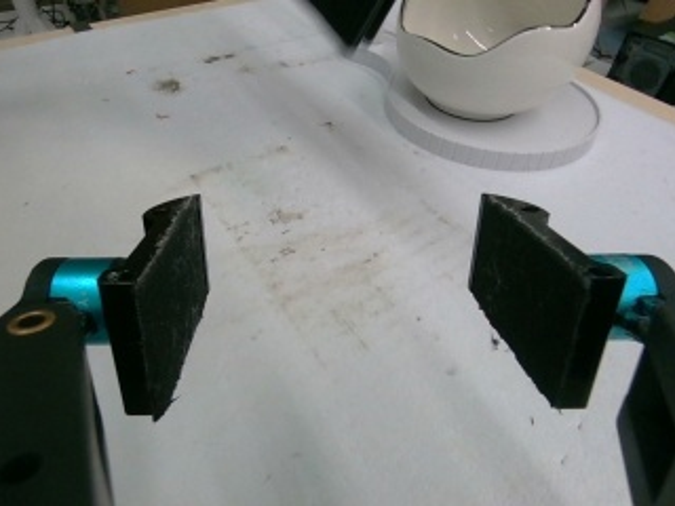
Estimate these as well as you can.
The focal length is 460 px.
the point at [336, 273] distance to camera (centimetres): 25.6
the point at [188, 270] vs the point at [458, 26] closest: point at [188, 270]
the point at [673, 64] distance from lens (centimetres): 131.0
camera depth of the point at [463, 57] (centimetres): 29.8
